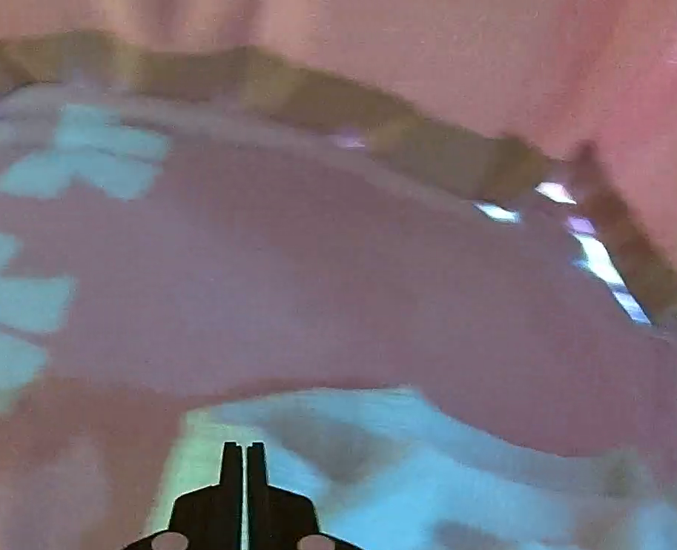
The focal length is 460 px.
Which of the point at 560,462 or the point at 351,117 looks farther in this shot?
the point at 351,117

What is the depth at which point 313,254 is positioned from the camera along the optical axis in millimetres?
264

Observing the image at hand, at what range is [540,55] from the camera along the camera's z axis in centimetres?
26.9

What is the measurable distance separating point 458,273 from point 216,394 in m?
0.19

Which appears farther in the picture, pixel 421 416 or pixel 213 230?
pixel 213 230

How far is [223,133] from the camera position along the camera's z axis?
0.30 m

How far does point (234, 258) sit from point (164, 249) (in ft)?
0.12

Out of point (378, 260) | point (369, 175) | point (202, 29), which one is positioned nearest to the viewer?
point (202, 29)

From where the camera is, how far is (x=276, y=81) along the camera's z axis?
28.1cm

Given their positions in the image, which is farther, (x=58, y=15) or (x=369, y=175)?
(x=369, y=175)

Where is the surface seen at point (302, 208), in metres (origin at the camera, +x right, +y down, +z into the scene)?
(-0.021, -0.042, 0.286)

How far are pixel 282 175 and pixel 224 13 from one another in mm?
114

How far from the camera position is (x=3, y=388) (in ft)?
0.47

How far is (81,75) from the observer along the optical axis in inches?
9.66

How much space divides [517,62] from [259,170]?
0.634 ft

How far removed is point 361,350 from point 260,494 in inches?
5.69

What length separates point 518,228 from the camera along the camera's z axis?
39.3 centimetres

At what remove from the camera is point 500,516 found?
19.0cm

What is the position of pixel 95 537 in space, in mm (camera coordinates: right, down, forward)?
(-82, 91, 125)

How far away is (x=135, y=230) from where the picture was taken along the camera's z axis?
8.87 inches

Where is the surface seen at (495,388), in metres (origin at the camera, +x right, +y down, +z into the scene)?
(0.095, 0.062, 0.255)

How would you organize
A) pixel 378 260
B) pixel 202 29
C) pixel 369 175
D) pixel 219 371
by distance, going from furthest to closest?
pixel 369 175, pixel 378 260, pixel 202 29, pixel 219 371

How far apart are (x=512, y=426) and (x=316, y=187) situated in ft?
0.63
